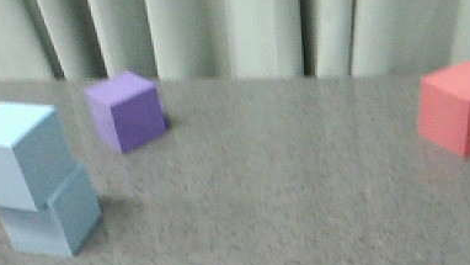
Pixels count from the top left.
**Depth to the purple cube at pixel column 124, row 104, please.**
63.8 cm

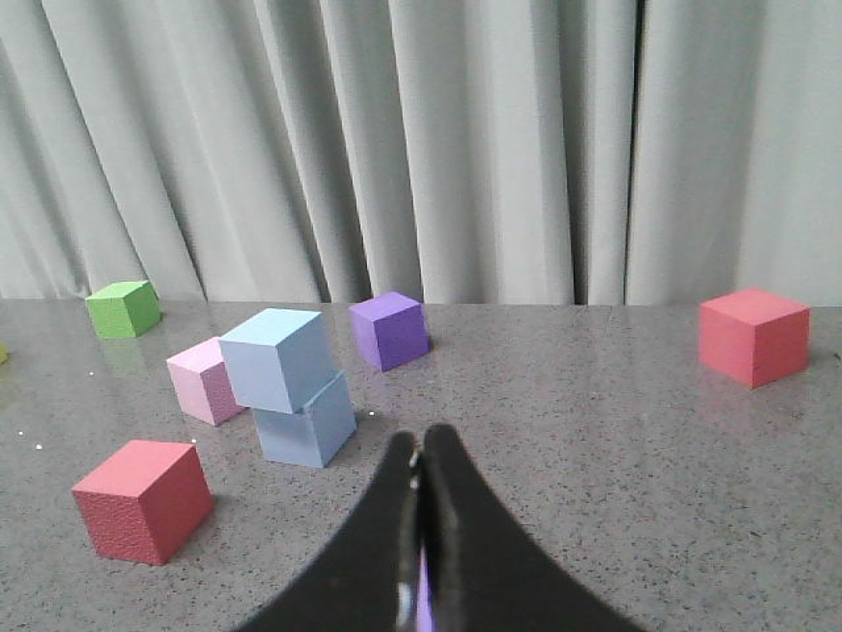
**Depth to the small purple cube at pixel column 390, row 328, please.**
67.7 cm

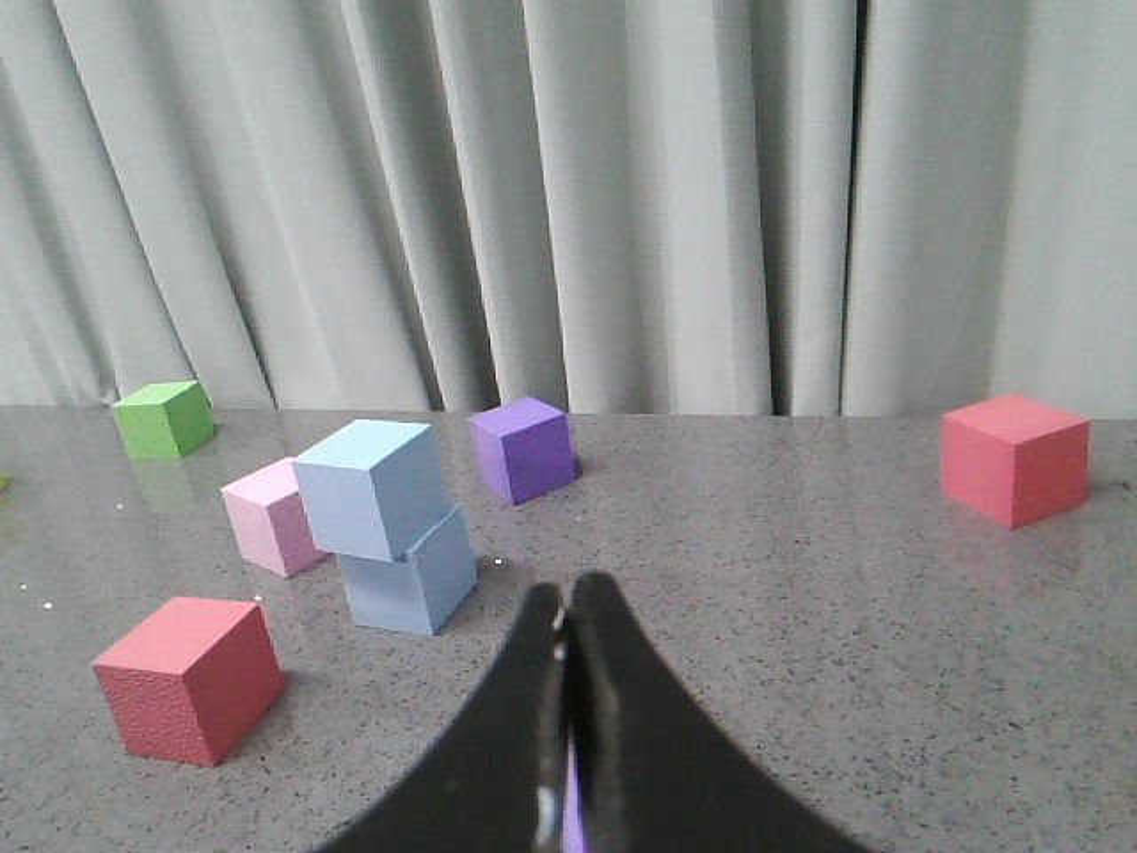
**Depth to the small purple cube at pixel column 523, row 439, please.**
67.4 cm

